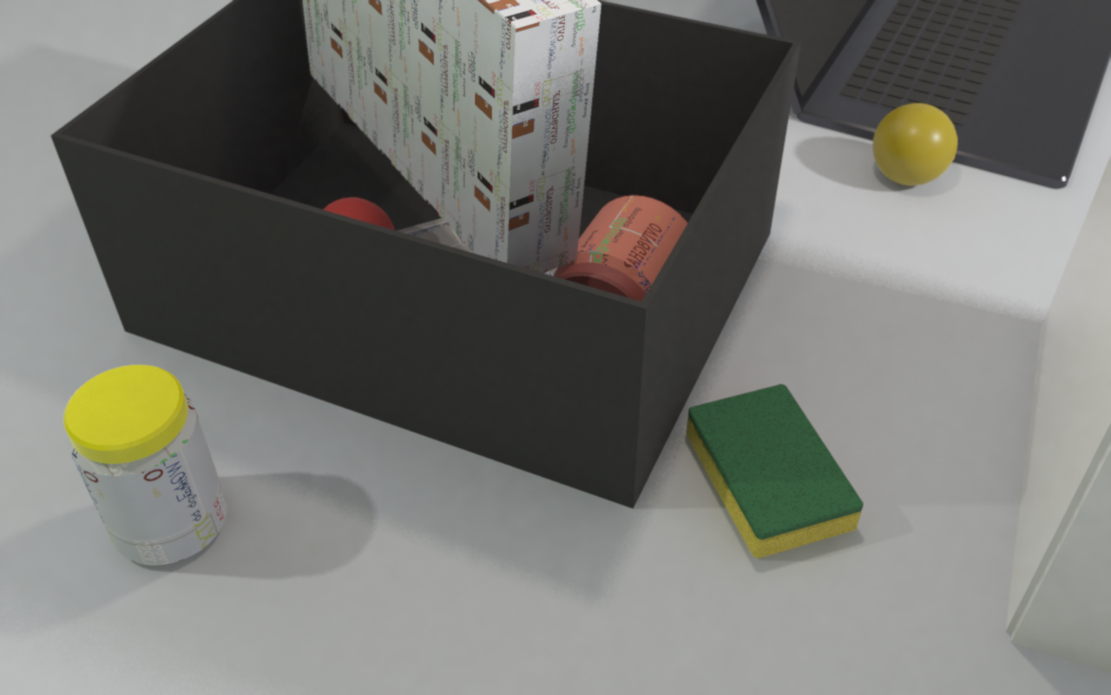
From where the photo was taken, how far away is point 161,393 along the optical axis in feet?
2.08

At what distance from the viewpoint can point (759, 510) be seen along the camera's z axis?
2.216ft

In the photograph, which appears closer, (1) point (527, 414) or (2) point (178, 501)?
(2) point (178, 501)

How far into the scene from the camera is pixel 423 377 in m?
0.71

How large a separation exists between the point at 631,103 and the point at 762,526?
0.36 metres

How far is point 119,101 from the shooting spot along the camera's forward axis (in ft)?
2.46

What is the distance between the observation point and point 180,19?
3.808ft

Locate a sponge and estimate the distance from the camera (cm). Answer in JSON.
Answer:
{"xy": [772, 470], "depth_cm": 69.7}

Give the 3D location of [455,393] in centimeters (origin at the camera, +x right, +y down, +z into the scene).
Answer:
(-6.3, 2.9, 70.8)

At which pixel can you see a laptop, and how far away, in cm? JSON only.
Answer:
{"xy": [958, 66], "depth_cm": 105.9}

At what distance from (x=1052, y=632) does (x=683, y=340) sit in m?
0.27

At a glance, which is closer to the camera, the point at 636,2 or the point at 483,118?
the point at 483,118

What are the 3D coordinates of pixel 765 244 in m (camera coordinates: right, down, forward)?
(0.166, -0.081, 0.894)

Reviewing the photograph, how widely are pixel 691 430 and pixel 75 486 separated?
0.40 m

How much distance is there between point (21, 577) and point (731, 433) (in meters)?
0.44

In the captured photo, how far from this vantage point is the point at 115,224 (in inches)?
29.27

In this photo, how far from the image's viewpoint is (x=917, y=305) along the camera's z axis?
84.2 cm

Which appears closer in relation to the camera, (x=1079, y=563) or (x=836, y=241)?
(x=1079, y=563)

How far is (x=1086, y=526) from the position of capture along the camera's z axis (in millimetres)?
559
